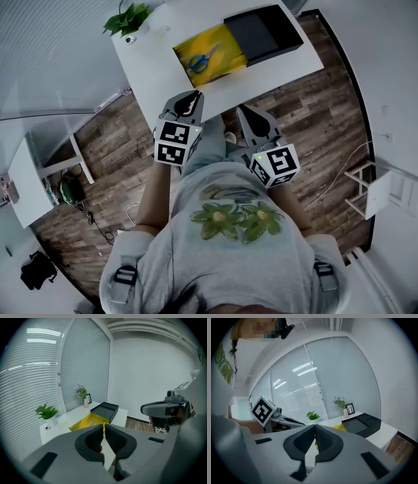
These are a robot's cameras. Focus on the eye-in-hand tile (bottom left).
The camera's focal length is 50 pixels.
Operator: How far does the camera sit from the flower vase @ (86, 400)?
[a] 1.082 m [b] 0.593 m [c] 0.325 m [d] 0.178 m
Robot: b
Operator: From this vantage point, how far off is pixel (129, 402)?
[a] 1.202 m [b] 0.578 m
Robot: a
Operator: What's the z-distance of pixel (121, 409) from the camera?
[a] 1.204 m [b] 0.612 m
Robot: b
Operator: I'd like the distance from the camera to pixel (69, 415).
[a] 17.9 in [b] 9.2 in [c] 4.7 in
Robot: a
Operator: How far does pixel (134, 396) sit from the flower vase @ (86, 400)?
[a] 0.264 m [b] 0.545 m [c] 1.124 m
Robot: c
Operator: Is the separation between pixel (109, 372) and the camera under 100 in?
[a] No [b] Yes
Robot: b
